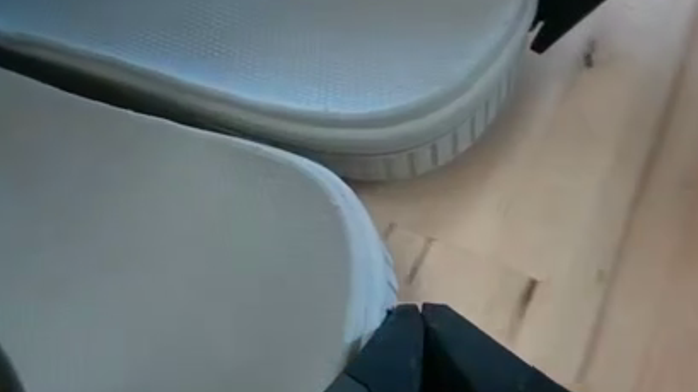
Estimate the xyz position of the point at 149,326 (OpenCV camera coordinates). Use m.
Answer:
(-0.039, 0.026, 0.109)

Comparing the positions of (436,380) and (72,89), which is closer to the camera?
(436,380)

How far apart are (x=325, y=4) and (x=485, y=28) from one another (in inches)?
1.51

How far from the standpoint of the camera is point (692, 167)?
13.5 centimetres

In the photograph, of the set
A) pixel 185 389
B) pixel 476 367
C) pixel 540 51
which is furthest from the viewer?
pixel 540 51

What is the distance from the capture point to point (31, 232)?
0.121 metres

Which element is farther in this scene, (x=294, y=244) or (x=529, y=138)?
(x=529, y=138)

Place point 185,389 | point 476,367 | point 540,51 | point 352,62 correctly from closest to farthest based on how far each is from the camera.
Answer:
point 476,367
point 185,389
point 352,62
point 540,51

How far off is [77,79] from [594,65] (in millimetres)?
136

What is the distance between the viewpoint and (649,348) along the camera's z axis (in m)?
0.116

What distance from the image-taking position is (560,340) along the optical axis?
119 millimetres

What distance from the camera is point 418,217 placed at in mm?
138

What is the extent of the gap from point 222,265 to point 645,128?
11.2cm

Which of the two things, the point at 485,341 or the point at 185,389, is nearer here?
the point at 485,341

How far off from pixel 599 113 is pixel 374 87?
0.066m

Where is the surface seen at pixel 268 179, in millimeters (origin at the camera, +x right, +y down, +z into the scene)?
(-16, -3, 115)

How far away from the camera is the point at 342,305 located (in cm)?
10.2

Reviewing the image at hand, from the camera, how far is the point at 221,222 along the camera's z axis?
0.114m

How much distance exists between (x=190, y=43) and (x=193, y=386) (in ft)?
0.257

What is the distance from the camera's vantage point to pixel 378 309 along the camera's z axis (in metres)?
0.103

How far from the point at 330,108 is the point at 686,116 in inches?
3.74

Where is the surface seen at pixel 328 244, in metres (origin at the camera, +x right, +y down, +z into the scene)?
(-0.004, 0.010, 0.107)

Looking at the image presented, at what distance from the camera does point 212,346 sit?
10.5 centimetres
